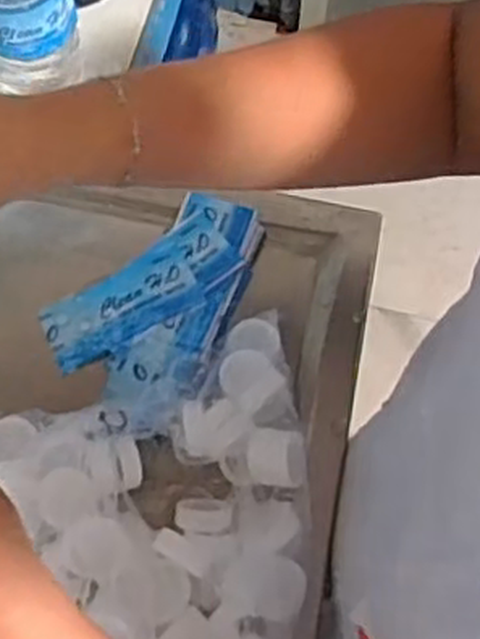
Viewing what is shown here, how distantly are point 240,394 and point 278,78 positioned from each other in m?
0.21

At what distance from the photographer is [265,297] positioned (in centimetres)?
58.9

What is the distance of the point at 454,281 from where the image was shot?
4.994ft

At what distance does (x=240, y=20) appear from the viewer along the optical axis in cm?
173.3

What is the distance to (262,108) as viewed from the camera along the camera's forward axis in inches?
15.67

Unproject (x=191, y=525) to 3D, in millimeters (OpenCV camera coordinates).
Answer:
(-26, 111, 516)

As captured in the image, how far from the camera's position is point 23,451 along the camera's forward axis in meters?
0.53

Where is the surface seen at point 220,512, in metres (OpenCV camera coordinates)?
(-0.010, 0.105, 0.519)

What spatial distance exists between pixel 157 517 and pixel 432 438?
0.686 ft

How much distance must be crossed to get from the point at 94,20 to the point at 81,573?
41.3 centimetres

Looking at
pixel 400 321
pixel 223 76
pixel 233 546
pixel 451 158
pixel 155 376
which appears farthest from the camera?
pixel 400 321

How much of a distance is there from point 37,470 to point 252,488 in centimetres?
11.9

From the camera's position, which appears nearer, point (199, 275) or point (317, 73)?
point (317, 73)

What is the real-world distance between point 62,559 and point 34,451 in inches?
2.35

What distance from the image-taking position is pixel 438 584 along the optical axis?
33.3 centimetres

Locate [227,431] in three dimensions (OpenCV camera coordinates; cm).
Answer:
(-0.7, 6.3, 53.4)

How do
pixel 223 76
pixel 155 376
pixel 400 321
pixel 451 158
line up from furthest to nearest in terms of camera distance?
pixel 400 321 → pixel 155 376 → pixel 451 158 → pixel 223 76

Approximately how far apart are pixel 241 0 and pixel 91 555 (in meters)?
1.41

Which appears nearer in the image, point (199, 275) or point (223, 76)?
point (223, 76)

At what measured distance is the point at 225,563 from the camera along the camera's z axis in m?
0.51

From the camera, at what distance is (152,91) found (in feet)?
1.23

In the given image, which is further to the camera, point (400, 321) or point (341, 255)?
point (400, 321)

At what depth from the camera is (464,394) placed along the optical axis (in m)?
0.37
